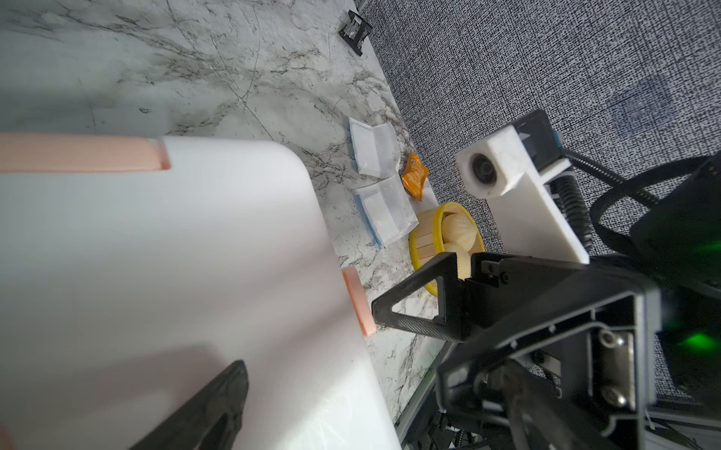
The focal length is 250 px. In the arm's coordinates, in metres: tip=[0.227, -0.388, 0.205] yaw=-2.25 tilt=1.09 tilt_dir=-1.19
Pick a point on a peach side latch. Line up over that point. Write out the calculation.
Peach side latch: at (359, 303)
Spot straight below the gripper: (223, 357)
Offset right in the image: about 0.038 m
Offset up in the image: about 0.032 m
Image right, in the arm's axes = (cos(yaw), sin(yaw)) = (cos(-2.25), sin(-2.25)) = (-0.628, -0.778)
Image up, in the arm's axes = (-sin(yaw), cos(yaw)) = (0.778, -0.628)
Move = offset right * image right + offset up * image up = 0.038 * (-0.628, -0.778) + 0.032 * (0.778, -0.628) = (0.001, -0.050) m
New position = tip + move = (0.227, -0.388) + (0.001, -0.050) = (0.228, -0.438) m
Length of the move = sqrt(0.001^2 + (-0.050)^2) = 0.050 m
Already lined up (within 0.02 m)? 0.050 >= 0.02, so no
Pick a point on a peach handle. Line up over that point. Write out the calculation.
Peach handle: at (78, 152)
Spot straight below the gripper: (223, 357)
Offset right in the image: about -0.099 m
Offset up in the image: about 0.067 m
Image right, in the arm's axes = (cos(yaw), sin(yaw)) = (cos(-2.25), sin(-2.25)) = (-0.628, -0.778)
Image up, in the arm's axes = (-sin(yaw), cos(yaw)) = (0.778, -0.628)
Move = offset right * image right + offset up * image up = -0.099 * (-0.628, -0.778) + 0.067 * (0.778, -0.628) = (0.114, 0.035) m
New position = tip + move = (0.227, -0.388) + (0.114, 0.035) = (0.341, -0.353) m
Length of the move = sqrt(0.114^2 + 0.035^2) = 0.119 m
Already lined up (within 0.02 m)? 0.119 >= 0.02, so no
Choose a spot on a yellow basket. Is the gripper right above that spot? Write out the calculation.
Yellow basket: at (448, 205)
Spot straight below the gripper: (223, 357)
Offset right in the image: about 0.311 m
Offset up in the image: about 0.229 m
Image right, in the arm's axes = (cos(yaw), sin(yaw)) = (cos(-2.25), sin(-2.25)) = (-0.628, -0.778)
Image up, in the arm's axes = (-sin(yaw), cos(yaw)) = (0.778, -0.628)
Move = offset right * image right + offset up * image up = 0.311 * (-0.628, -0.778) + 0.229 * (0.778, -0.628) = (-0.017, -0.386) m
New position = tip + move = (0.227, -0.388) + (-0.017, -0.386) = (0.210, -0.774) m
Length of the move = sqrt((-0.017)^2 + (-0.386)^2) = 0.386 m
Lined up (within 0.02 m)? 0.386 >= 0.02, so no
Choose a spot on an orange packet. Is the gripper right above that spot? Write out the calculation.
Orange packet: at (415, 177)
Spot straight below the gripper: (223, 357)
Offset right in the image: about 0.278 m
Offset up in the image: about 0.293 m
Image right, in the arm's axes = (cos(yaw), sin(yaw)) = (cos(-2.25), sin(-2.25)) = (-0.628, -0.778)
Image up, in the arm's axes = (-sin(yaw), cos(yaw)) = (0.778, -0.628)
Move = offset right * image right + offset up * image up = 0.278 * (-0.628, -0.778) + 0.293 * (0.778, -0.628) = (0.053, -0.400) m
New position = tip + move = (0.227, -0.388) + (0.053, -0.400) = (0.280, -0.788) m
Length of the move = sqrt(0.053^2 + (-0.400)^2) = 0.403 m
Lined up (within 0.02 m)? 0.403 >= 0.02, so no
